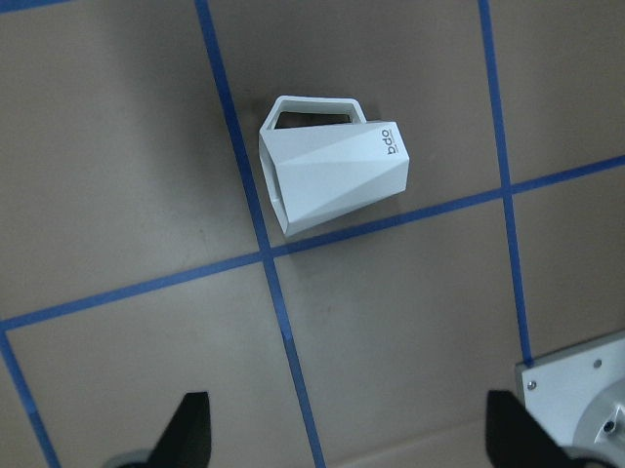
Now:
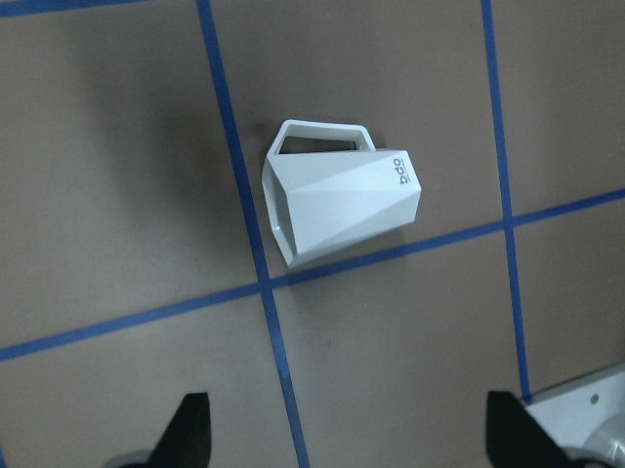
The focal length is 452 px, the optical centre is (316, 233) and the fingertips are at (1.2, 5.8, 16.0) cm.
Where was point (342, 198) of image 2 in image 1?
[331, 168]
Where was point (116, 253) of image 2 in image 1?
[127, 226]
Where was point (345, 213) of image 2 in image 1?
[334, 183]
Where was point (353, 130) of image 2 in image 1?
[345, 103]
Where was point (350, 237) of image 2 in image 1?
[341, 206]
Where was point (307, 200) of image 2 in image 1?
[296, 171]
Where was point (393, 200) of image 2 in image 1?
[381, 169]
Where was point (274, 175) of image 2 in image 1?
[267, 149]
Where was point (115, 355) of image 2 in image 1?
[130, 318]
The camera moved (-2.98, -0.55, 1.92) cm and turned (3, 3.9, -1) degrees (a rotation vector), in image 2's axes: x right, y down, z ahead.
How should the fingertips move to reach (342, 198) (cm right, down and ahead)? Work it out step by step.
Same point in image 1: (331, 168)
Lens distortion: small
Without the rotation = (331, 168) rotated by (-3, -3.9, 1) degrees = (301, 192)
Parallax in x = 301 − 342 = -41 px
Pixels from centre = 301 − 316 = -15 px
Depth = (focal length × move right − pixels from centre × move ahead) / parallax = (452 × (-2.98) − (-15) × 1.92) / (-41) = (-1346.96 − (-28.8)) / (-41) = -1318.16 / (-41) = 32.2 cm
Right of the camera = (x − centre x) × depth / focal length = (342 − 316) × 32.2 / 452 = 1.9 cm
Down from the camera = (y − centre y) × depth / focal length = (198 − 233) × 32.2 / 452 = -2.5 cm
From the fingertips = (right, down, depth) − fingertips = (1.9, -2.5, 32.2) − (1.2, 5.8, 16.0) = (0.7, -8.3, 16.2) cm
Between the fingers? no
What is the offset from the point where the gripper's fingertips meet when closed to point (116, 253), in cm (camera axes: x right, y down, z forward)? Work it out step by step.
Same point in image 1: (127, 226)
Lens distortion: small
Without the rotation = (127, 226) rotated by (-3, -3.9, 1) degrees = (90, 246)
Parallax in x = 90 − 116 = -26 px
Pixels from centre = 90 − 316 = -226 px
Depth = (focal length × move right − pixels from centre × move ahead) / parallax = (452 × (-2.98) − (-226) × 1.92) / (-26) = (-1346.96 − (-433.92)) / (-26) = -913.04 / (-26) = 35.1 cm
Right of the camera = (x − centre x) × depth / focal length = (116 − 316) × 35.1 / 452 = -15.5 cm
Down from the camera = (y − centre y) × depth / focal length = (253 − 233) × 35.1 / 452 = 1.6 cm
From the fingertips = (right, down, depth) − fingertips = (-15.5, 1.6, 35.1) − (1.2, 5.8, 16.0) = (-16.7, -4.2, 19.1) cm
Between the fingers? no
